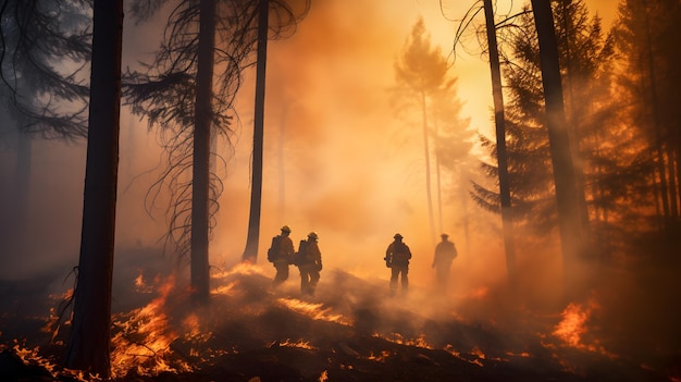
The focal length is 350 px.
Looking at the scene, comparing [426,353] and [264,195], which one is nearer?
[426,353]

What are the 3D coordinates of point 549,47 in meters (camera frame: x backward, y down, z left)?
(-9.76, -4.04, -5.89)

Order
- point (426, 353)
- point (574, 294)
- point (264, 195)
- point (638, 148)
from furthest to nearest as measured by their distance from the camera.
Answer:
point (264, 195) > point (638, 148) > point (574, 294) > point (426, 353)

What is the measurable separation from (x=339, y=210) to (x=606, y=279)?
23.7 metres

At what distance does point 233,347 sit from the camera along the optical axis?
7.05 meters

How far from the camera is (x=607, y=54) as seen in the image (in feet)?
47.8

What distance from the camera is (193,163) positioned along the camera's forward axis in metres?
9.34

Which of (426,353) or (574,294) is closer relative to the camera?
(426,353)

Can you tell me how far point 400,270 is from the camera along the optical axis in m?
12.9

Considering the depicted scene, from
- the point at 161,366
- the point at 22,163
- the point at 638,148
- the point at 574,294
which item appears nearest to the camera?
the point at 161,366

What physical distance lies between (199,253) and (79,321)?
4.04 metres

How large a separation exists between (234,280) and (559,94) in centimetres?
1114

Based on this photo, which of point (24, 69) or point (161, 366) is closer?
point (161, 366)

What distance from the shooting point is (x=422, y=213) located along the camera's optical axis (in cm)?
3266

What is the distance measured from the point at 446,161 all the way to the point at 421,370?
2347 cm

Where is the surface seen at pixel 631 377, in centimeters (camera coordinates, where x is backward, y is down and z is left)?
(-636, 341, -534)

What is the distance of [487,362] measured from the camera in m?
7.02

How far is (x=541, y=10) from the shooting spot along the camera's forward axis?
32.3 feet

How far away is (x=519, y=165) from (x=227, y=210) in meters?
21.6

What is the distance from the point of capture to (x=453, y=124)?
2755 cm

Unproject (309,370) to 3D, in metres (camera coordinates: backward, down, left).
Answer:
(-5.93, 3.07, 0.53)

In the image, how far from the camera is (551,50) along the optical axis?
9734mm

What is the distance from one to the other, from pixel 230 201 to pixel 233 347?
23.3 metres
